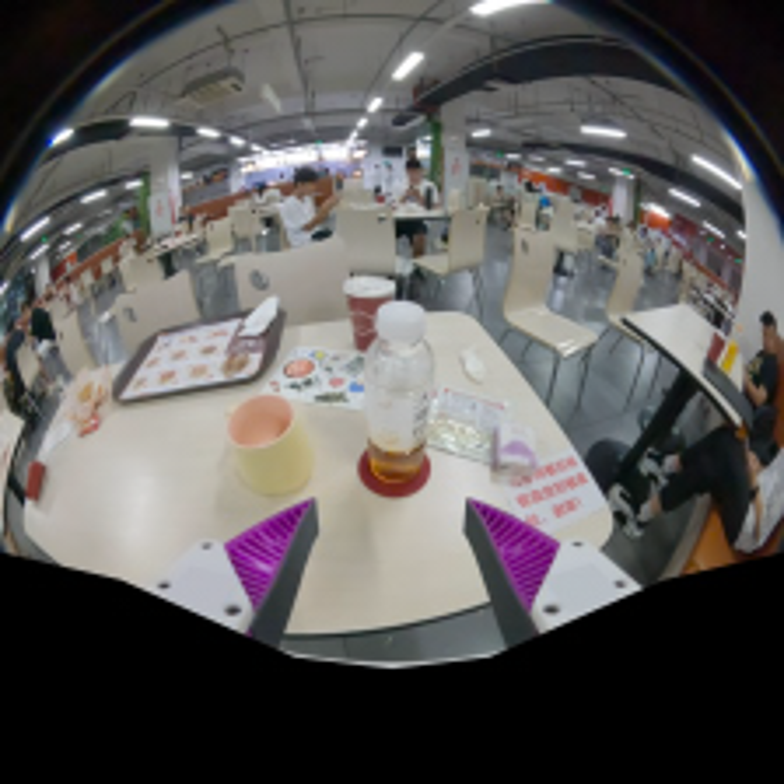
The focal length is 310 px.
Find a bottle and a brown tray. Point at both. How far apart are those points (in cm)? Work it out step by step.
Bottle: at (397, 369), depth: about 25.7 cm
Brown tray: at (267, 344), depth: about 55.1 cm
Gap across the image: about 25.4 cm
Depth gap = 55.1 - 25.7 = 29.4 cm
Straight-line distance = sqrt(gap across the image^2 + depth gap^2) = sqrt(25.4^2 + 29.4^2) = 38.9 cm
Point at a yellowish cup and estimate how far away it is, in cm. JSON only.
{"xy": [274, 453], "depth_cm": 29.5}
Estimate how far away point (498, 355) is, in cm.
57.1
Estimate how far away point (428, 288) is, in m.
2.960
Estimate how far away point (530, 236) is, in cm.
121.2
